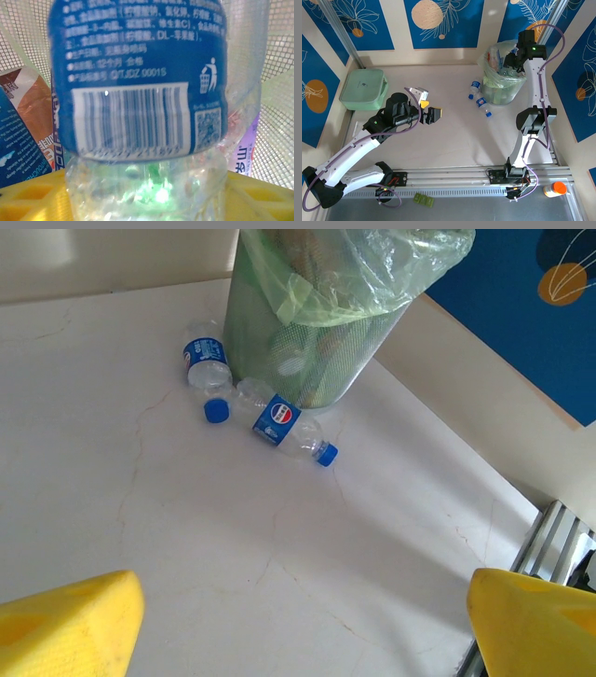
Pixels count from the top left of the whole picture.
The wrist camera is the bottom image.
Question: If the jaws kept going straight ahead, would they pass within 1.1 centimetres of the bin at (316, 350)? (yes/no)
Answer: No

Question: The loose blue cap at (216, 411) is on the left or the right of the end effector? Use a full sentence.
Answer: Measured against the claw, the loose blue cap at (216, 411) lies left.

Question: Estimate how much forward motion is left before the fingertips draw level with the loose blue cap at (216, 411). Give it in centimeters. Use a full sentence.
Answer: Along where the gripper points, the separation between its tips and the loose blue cap at (216, 411) is 37.0 centimetres.

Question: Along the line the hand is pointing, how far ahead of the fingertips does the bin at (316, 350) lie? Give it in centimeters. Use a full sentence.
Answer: The axial distance from the jaws to the bin at (316, 350) is 39.0 centimetres.

